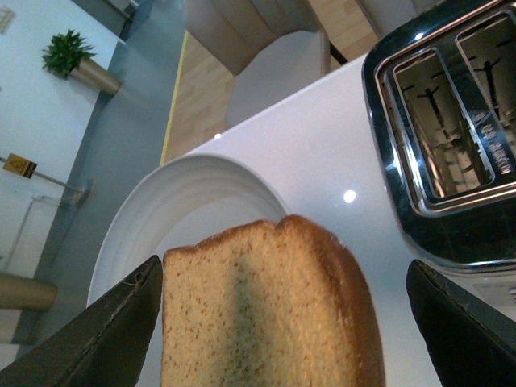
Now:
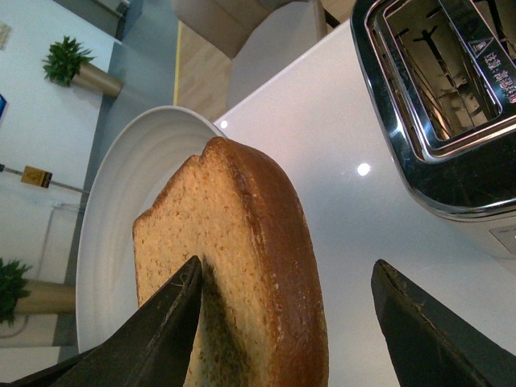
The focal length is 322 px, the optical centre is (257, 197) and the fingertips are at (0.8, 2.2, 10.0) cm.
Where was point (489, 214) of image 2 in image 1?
[475, 272]
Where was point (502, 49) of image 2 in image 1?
[496, 118]
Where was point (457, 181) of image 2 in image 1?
[449, 237]
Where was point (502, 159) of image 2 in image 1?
[491, 223]
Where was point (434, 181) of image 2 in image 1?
[429, 234]
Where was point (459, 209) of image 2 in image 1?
[447, 262]
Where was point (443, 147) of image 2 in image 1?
[439, 204]
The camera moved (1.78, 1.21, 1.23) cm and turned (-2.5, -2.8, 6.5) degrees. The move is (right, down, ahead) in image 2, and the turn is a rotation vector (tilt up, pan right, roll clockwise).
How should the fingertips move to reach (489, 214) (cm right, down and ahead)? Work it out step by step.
In image 1: (475, 272)
Lens distortion: small
Corrected for the turn = (475, 272) rotated by (2.5, 2.8, -6.5) degrees = (504, 233)
Shift in y = 233 − 214 = 19 px
Pixels from centre = 233 − 197 = 36 px
Depth = (focal length × move down − pixels from centre × move ahead) / shift = (322 × 1.21 − 36 × 1.23) / 19 = (389.62 − 44.28) / 19 = 345.34 / 19 = 18.2 cm
Right of the camera ≈ 13.3 cm
Down from the camera ≈ 1.0 cm
Offset = (right, down, depth) − fingertips = (13.3, 1.0, 18.2) − (0.8, 2.2, 10.0) = (12.5, -1.2, 8.2) cm
Between the fingers? no
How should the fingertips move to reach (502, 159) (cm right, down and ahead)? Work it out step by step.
In image 1: (491, 223)
Lens distortion: small
Corrected for the turn = (491, 223) rotated by (2.5, 2.8, -6.5) degrees = (516, 181)
Shift in y = 181 − 159 = 22 px
Pixels from centre = 181 − 197 = -16 px
Depth = (focal length × move down − pixels from centre × move ahead) / shift = (322 × 1.21 − (-16) × 1.23) / 22 = (389.62 − (-19.68)) / 22 = 409.3 / 22 = 18.6 cm
Right of the camera = (x − centre x) × depth / focal length = (502 − 257) × 18.6 / 322 = 14.2 cm
Down from the camera = (y − centre y) × depth / focal length = (159 − 197) × 18.6 / 322 = -2.2 cm
Offset = (right, down, depth) − fingertips = (14.2, -2.2, 18.6) − (0.8, 2.2, 10.0) = (13.4, -4.4, 8.6) cm
Between the fingers? no
